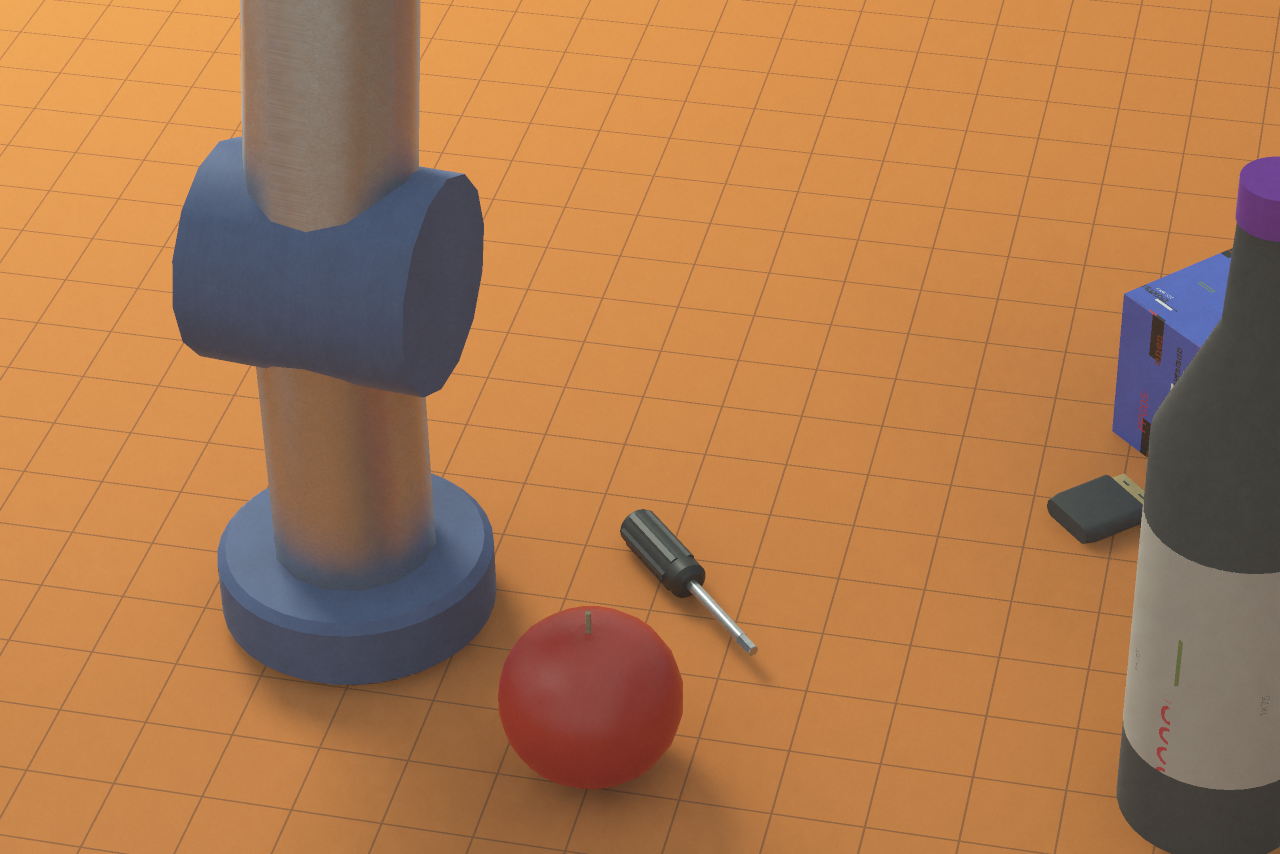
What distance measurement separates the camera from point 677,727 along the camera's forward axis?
53.22 inches

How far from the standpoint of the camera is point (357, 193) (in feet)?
4.29

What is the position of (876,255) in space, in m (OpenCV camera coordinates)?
(0.121, -0.088, 1.679)

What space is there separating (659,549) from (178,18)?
0.58m

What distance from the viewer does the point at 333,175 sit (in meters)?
1.30

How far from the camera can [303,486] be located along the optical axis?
1.39 m

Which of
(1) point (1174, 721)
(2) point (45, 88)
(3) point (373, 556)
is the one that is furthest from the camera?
(2) point (45, 88)

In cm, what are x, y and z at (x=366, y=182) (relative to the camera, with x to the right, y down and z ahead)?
(-10.9, -9.7, 130.8)

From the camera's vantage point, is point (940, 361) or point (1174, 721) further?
point (940, 361)

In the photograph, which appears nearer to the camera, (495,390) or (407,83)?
(407,83)

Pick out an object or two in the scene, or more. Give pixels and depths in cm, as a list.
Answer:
- plug (1098,508): 149.3 cm

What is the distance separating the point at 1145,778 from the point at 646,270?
18.17 inches

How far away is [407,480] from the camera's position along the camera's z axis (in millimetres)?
1397

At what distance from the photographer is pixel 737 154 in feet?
5.77

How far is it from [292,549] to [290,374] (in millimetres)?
96

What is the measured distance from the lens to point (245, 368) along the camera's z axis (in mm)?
1609

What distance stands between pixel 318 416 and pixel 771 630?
0.748ft

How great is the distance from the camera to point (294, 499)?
139.5 cm
